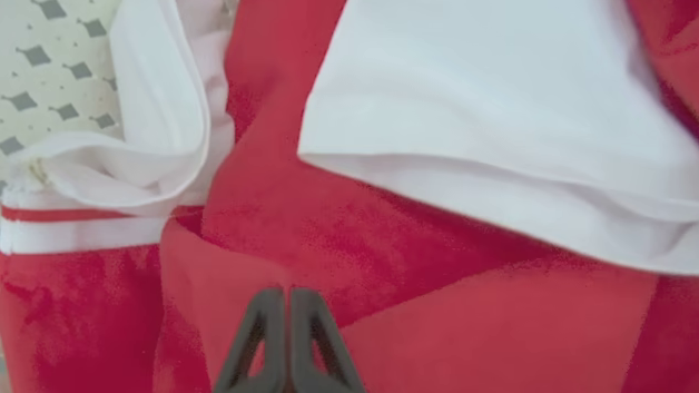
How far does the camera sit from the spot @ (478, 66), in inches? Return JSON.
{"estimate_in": 5.5}
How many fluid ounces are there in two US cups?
16 US fluid ounces
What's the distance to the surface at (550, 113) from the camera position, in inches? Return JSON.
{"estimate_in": 5.3}
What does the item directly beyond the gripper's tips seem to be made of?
Soft cloth or fabric
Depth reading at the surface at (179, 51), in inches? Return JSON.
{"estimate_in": 6.2}
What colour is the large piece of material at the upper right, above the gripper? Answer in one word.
White
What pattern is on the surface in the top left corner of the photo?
It has grey diamond shapes on a pale background.
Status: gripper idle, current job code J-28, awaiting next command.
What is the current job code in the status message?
The current job code is J-28.
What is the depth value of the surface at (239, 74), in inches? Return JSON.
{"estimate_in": 7.0}
